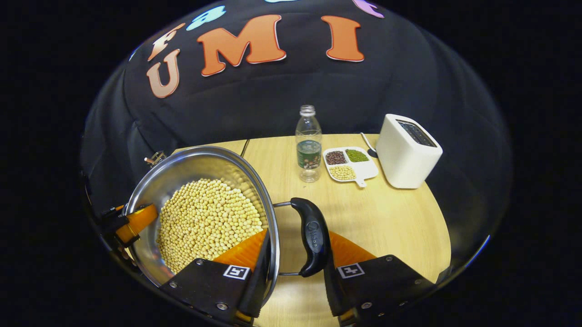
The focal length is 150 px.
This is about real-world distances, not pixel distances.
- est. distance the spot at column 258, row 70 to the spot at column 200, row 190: 401 millimeters.
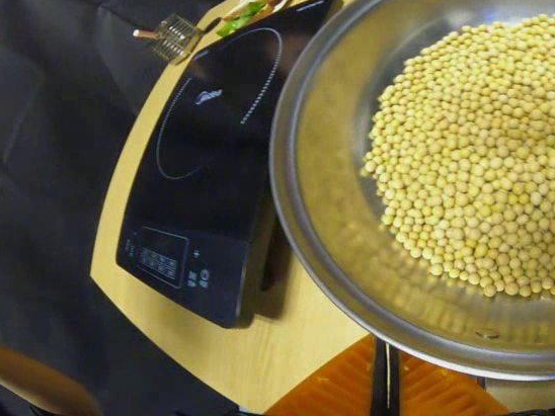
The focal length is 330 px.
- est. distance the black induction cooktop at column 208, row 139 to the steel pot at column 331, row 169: 127 millimeters.
